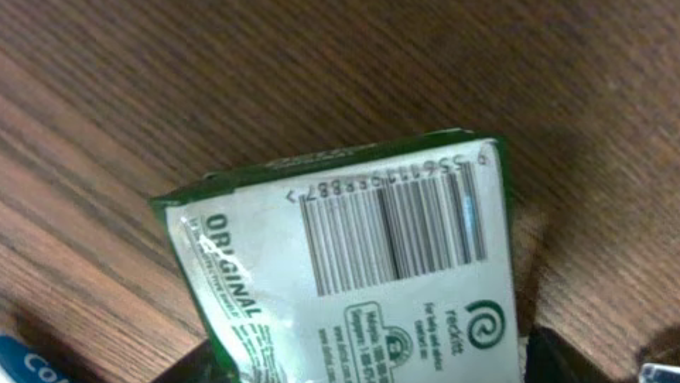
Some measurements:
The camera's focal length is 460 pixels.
- I'd like the distance from the camera to the spot at pixel [677, 279]. No need to be exact. Reply in plain English.
- The scene depth at the spot at pixel [677, 279] is 98 millimeters.
- Say the depth of the spot at pixel [584, 305]. No need to be exact. Reply in plain English.
- The scene depth at the spot at pixel [584, 305] is 100 millimeters.
- Give the 3D distance separating the spot at pixel [433, 315] and the spot at pixel [584, 305]. No need to be exact. Reply in plain English.
- As the crow flies, the spot at pixel [433, 315] to the spot at pixel [584, 305] is 52 millimeters.
- how far is the spot at pixel [631, 74] from the spot at pixel [94, 125] in real life
No need to be exact. Reply in plain English.
- The direct distance between the spot at pixel [94, 125] and the spot at pixel [631, 74] works out to 107 millimeters.
